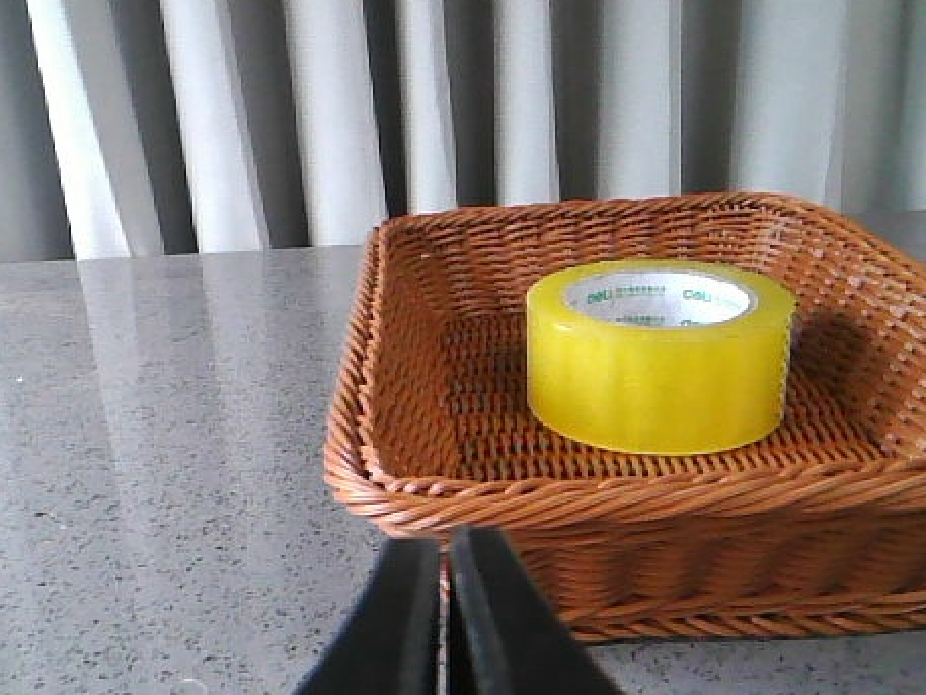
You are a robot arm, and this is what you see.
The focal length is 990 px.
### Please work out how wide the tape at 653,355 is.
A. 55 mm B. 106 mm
B.

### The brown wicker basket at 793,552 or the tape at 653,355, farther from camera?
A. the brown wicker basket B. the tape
B.

